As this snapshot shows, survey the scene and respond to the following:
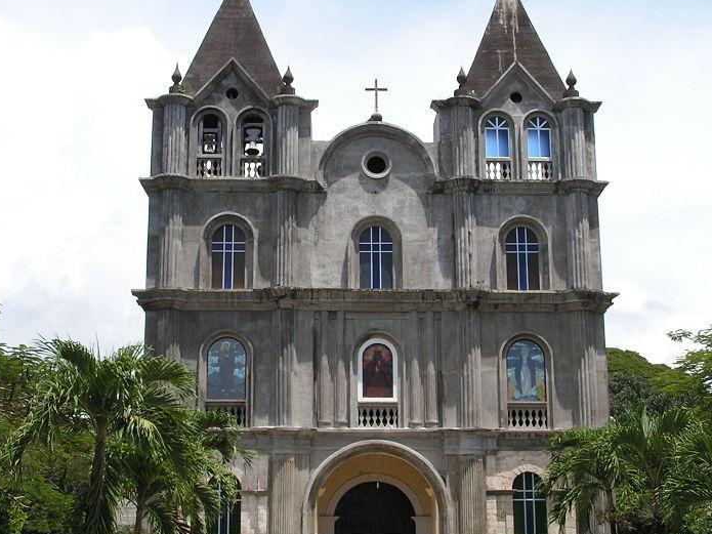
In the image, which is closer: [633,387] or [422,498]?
[422,498]

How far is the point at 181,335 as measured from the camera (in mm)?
35577

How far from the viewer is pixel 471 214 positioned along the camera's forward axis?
36732mm

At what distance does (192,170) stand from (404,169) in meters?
7.01

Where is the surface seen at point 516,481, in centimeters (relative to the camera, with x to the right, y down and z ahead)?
(497, 661, 3488)

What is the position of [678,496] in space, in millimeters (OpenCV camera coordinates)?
(6095, 4334, 21300)

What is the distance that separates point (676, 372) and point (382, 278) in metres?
10.1

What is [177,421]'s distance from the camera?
817 inches

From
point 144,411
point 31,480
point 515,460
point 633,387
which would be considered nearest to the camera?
point 144,411

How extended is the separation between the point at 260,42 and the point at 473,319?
1238 centimetres

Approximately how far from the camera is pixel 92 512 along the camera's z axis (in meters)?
19.6

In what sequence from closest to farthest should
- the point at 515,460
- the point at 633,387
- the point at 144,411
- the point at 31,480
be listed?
the point at 144,411
the point at 31,480
the point at 515,460
the point at 633,387

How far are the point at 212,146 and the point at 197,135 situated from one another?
2.33 ft

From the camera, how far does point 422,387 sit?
116 feet

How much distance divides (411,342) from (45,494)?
1263 cm

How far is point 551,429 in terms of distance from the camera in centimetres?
3517

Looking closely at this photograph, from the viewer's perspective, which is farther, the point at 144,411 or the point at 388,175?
the point at 388,175

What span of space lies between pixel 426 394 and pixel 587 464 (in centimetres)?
820

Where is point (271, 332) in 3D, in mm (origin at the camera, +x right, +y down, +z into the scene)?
(-2647, 2066, 35640)

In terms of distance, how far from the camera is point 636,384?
197ft

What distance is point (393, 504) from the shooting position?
124 ft

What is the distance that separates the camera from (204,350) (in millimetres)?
35667

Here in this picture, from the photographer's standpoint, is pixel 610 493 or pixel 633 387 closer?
pixel 610 493
